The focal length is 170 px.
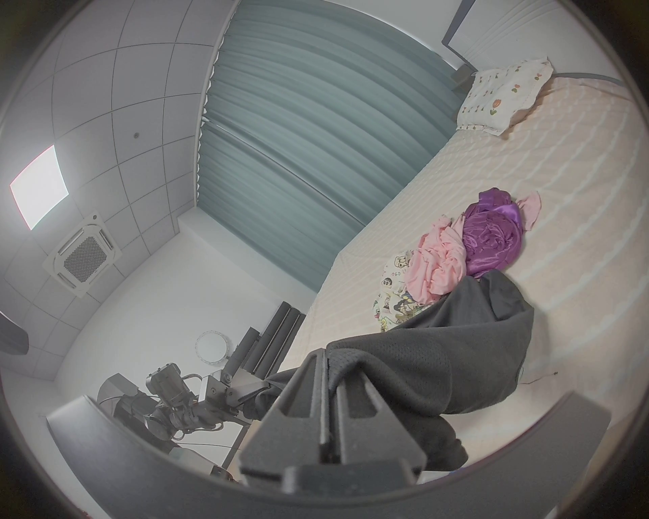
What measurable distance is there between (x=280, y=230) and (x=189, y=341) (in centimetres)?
214.6

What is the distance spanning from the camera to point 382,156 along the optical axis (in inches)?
55.02

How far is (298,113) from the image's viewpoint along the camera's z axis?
1355mm

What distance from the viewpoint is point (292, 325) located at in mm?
2633

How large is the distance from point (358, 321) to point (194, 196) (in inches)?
134.12

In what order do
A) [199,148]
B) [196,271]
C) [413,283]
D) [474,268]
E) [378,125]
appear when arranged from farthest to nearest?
[196,271] > [199,148] > [378,125] > [413,283] > [474,268]

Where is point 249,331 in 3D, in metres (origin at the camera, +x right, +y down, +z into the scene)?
(-1.055, 1.024, 2.277)

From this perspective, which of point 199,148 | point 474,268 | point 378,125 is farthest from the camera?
point 199,148

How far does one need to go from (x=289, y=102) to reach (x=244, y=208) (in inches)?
62.63

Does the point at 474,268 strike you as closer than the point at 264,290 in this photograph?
Yes

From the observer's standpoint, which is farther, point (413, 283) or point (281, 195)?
point (281, 195)

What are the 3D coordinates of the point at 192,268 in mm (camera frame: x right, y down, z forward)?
(-2249, 144, 2563)

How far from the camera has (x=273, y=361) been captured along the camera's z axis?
2.223m

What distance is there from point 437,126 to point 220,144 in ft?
7.956

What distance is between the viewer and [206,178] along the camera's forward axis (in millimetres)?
2272

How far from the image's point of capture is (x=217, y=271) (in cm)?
275.8

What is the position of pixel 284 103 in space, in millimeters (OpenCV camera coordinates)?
(-379, -1510, 1315)

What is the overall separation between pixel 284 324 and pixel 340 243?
151.5cm

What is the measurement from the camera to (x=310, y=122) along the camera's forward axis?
138.9cm

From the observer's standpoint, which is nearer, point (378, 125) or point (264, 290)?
point (378, 125)

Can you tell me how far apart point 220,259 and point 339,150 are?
97.62 inches

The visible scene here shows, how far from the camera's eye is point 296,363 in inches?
34.69

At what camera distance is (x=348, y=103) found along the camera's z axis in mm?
1183
